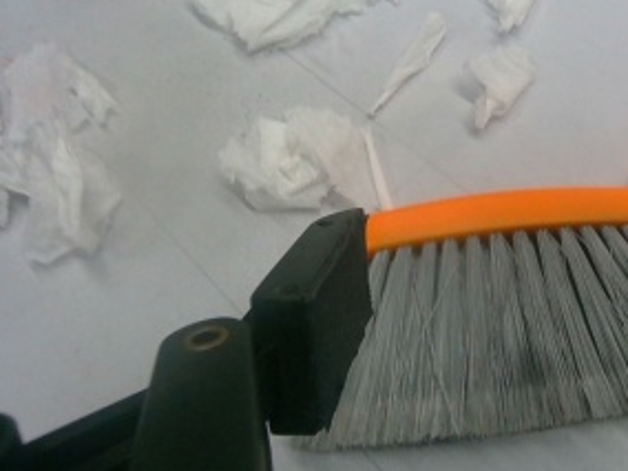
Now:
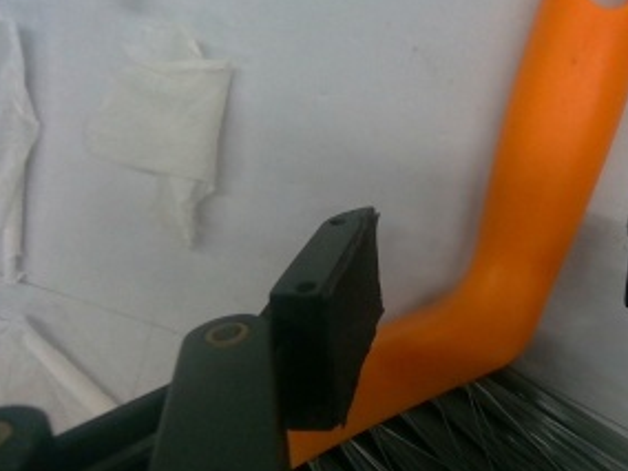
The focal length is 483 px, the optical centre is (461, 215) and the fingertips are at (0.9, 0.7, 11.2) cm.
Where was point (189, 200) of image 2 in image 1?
[490, 110]
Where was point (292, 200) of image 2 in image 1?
[540, 136]
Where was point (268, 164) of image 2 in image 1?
[533, 119]
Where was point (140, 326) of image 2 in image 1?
[421, 161]
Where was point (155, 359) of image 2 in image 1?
[422, 180]
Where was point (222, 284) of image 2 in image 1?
[481, 158]
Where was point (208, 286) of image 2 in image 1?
[473, 157]
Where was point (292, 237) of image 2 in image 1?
[532, 153]
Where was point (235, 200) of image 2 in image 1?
[510, 124]
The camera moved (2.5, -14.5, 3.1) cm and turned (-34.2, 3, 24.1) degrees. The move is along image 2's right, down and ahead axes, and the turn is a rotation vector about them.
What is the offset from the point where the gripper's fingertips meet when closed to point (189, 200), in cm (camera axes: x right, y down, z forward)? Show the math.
Same point in image 1: (490, 110)
Lens distortion: small
With the camera's turn undone = (490, 110) rotated by (34.2, -3, -24.1) degrees = (328, -280)
Shift in y = -280 − 200 = -480 px
Pixels from centre = -280 − 215 = -495 px
Depth = (focal length × move down − pixels from centre × move ahead) ÷ shift = (483 × (-14.5) − (-495) × 3.1) ÷ (-480) = (-7003.5 − (-1534.5)) ÷ (-480) = -5469 ÷ (-480) = 11.4 cm
Right of the camera = (x − centre x) × depth ÷ focal length = (189 − 461) × 11.4 ÷ 483 = -6.4 cm
Down from the camera = (y − centre y) × depth ÷ focal length = (200 − 215) × 11.4 ÷ 483 = -0.4 cm
From the fingertips = (right, down, depth) − fingertips = (-6.4, -0.4, 11.4) − (0.9, 0.7, 11.2) = (-7.3, -1.1, 0.2) cm
Between the fingers? no
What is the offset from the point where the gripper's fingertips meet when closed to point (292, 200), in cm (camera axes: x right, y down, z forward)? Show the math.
Same point in image 1: (540, 136)
Lens distortion: small
With the camera's turn undone = (540, 136) rotated by (34.2, -3, -24.1) degrees = (409, -265)
Shift in y = -265 − 200 = -465 px
Pixels from centre = -265 − 215 = -480 px
Depth = (focal length × move down − pixels from centre × move ahead) ÷ shift = (483 × (-14.5) − (-480) × 3.1) ÷ (-465) = (-7003.5 − (-1488)) ÷ (-465) = -5515.5 ÷ (-465) = 11.9 cm
Right of the camera = (x − centre x) × depth ÷ focal length = (292 − 461) × 11.9 ÷ 483 = -4.2 cm
Down from the camera = (y − centre y) × depth ÷ focal length = (200 − 215) × 11.9 ÷ 483 = -0.4 cm
From the fingertips = (right, down, depth) − fingertips = (-4.2, -0.4, 11.9) − (0.9, 0.7, 11.2) = (-5.1, -1.1, 0.7) cm
Between the fingers? no
